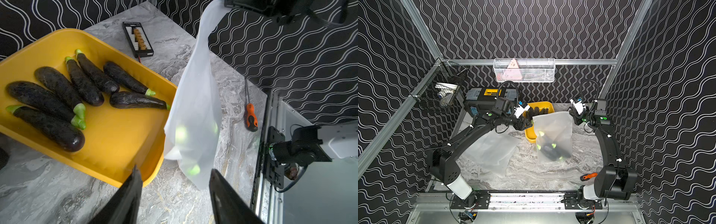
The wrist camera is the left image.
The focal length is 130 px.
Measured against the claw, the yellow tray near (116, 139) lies left.
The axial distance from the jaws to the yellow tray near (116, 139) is 0.176 m.
